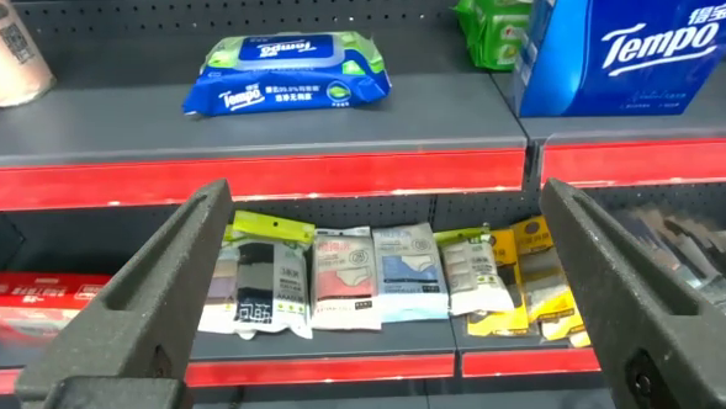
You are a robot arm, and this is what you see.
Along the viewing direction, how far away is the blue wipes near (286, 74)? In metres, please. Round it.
0.39 metres
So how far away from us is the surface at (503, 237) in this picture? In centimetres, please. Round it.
83 centimetres
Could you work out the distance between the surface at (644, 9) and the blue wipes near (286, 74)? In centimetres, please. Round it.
30 centimetres
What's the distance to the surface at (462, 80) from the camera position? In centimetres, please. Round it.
46 centimetres
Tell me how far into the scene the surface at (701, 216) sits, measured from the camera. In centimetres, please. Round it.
90 centimetres
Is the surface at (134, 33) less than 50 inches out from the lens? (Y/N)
Y
